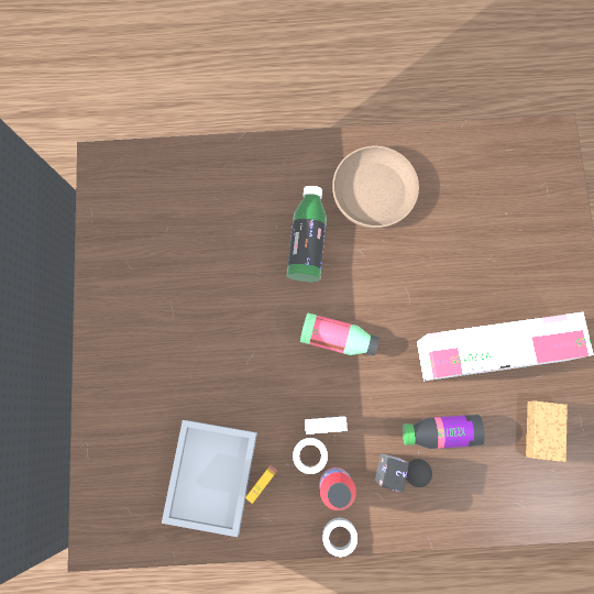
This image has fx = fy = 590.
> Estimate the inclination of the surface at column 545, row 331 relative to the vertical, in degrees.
90°
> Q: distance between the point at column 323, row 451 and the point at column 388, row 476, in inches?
4.5 inches
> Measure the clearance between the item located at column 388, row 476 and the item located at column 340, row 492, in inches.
1.4 inches
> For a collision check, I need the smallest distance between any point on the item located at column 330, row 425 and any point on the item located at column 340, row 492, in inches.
2.1 inches
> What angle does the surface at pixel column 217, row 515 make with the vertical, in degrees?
90°
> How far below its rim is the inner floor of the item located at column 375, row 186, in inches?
1.0 inches
